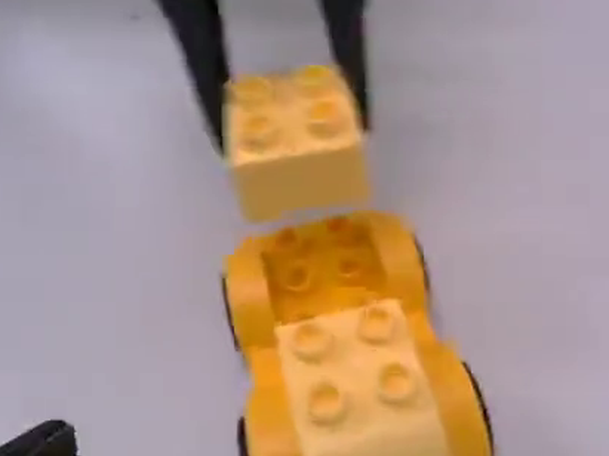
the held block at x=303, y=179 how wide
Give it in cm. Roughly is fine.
It's about 3cm across.

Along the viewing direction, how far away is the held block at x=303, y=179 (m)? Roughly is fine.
I'd estimate 0.14m.

